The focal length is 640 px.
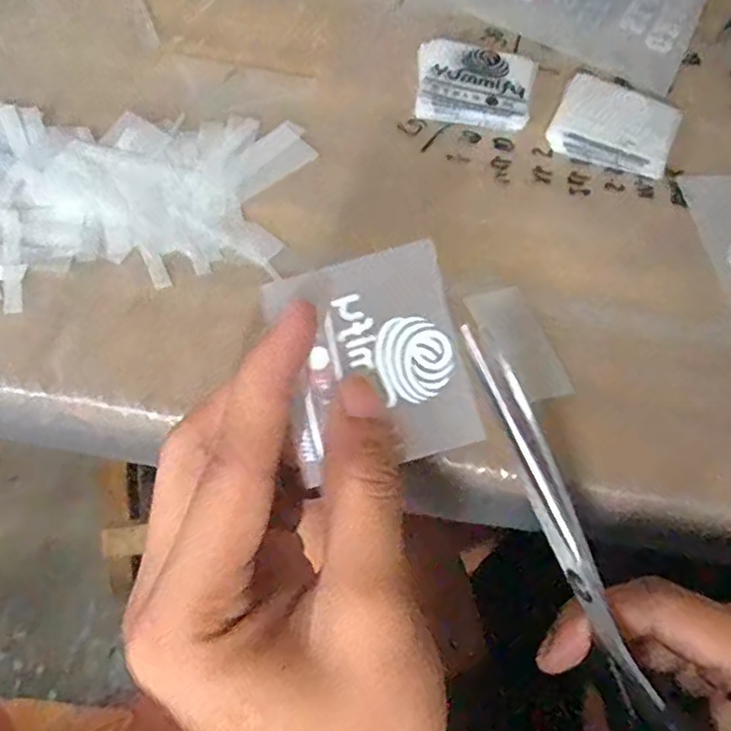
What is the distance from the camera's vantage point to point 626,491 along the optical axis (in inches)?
8.95

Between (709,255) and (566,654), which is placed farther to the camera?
(709,255)

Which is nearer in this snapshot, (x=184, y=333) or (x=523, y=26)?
(x=184, y=333)

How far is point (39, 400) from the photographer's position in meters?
0.230

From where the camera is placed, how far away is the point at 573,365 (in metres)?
0.253

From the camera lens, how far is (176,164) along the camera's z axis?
0.959ft

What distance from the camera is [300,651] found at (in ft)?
0.490

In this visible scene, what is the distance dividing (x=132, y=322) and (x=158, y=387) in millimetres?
32

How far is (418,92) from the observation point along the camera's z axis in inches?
12.80

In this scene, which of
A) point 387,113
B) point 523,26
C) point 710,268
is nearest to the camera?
point 710,268

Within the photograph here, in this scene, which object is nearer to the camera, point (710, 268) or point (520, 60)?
point (710, 268)

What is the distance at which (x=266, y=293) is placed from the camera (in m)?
0.171

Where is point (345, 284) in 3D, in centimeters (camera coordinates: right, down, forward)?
(-0.6, -2.3, 18.1)

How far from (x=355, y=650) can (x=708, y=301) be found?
8.62 inches

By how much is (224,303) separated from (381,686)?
0.156 metres

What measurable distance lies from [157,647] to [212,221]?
7.26 inches

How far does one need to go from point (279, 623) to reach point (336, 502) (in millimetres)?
32

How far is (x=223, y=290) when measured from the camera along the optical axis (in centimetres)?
25.8

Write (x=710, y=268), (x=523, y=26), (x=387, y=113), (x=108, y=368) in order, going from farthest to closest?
1. (x=523, y=26)
2. (x=387, y=113)
3. (x=710, y=268)
4. (x=108, y=368)

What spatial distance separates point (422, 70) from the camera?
33.5 cm

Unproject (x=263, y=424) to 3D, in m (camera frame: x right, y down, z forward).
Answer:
(-0.025, 0.014, 0.154)

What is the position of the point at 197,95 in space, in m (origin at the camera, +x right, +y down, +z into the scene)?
(-0.083, -0.133, 0.316)

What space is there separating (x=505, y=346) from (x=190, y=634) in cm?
15.6
